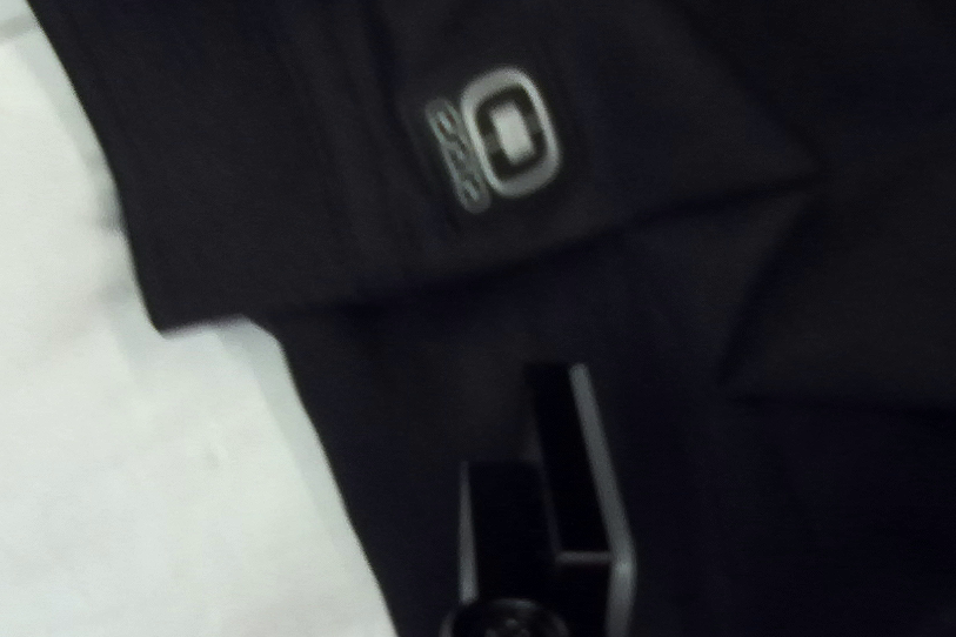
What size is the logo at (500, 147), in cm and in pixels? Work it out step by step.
True span ≈ 1.9 cm
Edges: (472, 81), (521, 196)
Span in pixels = sqrt((521 - 472)^2 + (196 - 81)^2) = 125 px
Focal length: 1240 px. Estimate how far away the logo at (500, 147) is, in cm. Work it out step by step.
Distance from the camera = focal length * true span / span in pixels = 1240 * 1.9 / 125 = 18.8 cm
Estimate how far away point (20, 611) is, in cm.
20.8
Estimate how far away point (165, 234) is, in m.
0.183
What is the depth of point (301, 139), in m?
0.183
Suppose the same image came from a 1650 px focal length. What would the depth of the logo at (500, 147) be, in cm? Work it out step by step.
Distance from the camera = focal length * true span / span in pixels = 1650 * 1.9 / 125 = 25.1 cm
